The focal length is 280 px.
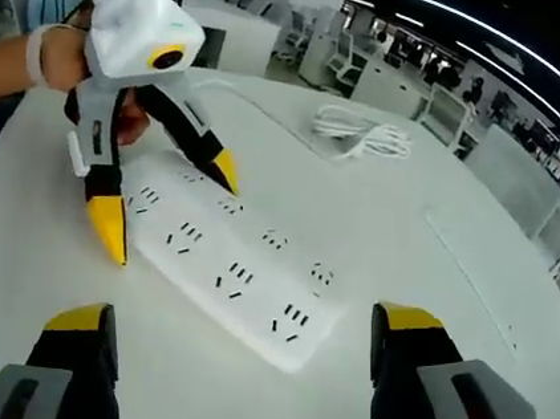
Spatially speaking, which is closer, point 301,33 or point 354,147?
point 354,147

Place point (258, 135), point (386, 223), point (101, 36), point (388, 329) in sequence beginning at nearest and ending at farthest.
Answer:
point (388, 329) → point (101, 36) → point (386, 223) → point (258, 135)

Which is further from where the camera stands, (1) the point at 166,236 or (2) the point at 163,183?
(2) the point at 163,183

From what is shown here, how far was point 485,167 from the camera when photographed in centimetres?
93.9

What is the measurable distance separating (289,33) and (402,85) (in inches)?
87.41

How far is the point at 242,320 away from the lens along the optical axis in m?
0.162

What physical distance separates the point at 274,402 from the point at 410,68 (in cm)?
466.6

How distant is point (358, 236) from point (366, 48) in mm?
4799

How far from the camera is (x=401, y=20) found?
3.838m

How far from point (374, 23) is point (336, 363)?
219.14 inches

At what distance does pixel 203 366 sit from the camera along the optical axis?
0.151 metres

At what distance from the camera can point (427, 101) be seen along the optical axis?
7.184 ft

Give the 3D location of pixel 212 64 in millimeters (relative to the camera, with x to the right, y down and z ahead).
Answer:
(-489, -1107, 1892)

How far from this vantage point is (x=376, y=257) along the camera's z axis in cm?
29.1

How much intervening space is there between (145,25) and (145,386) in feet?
0.710

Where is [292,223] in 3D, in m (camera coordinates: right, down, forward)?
(0.013, 0.014, 0.280)

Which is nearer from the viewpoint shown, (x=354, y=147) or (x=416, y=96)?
(x=354, y=147)

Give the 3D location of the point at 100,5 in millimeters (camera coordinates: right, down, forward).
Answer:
(-109, -128, 114)

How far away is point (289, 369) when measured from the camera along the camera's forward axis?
16.0 cm

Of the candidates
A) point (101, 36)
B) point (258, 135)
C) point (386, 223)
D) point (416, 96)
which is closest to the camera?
point (101, 36)

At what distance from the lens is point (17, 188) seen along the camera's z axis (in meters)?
0.168

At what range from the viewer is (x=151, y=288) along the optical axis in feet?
0.573

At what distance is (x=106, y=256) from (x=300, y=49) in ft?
13.799
